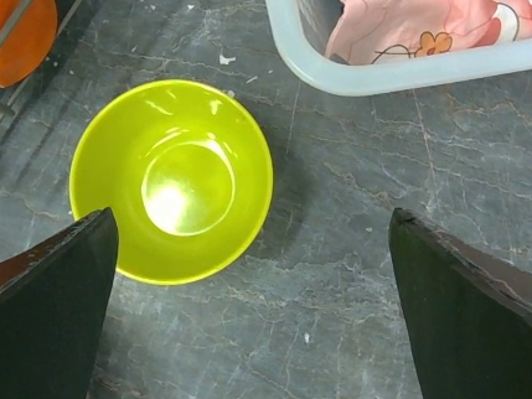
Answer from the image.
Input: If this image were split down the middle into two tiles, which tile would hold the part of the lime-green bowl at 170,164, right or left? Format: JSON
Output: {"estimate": "left"}
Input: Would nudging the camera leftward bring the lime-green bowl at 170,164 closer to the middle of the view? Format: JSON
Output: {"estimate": "yes"}
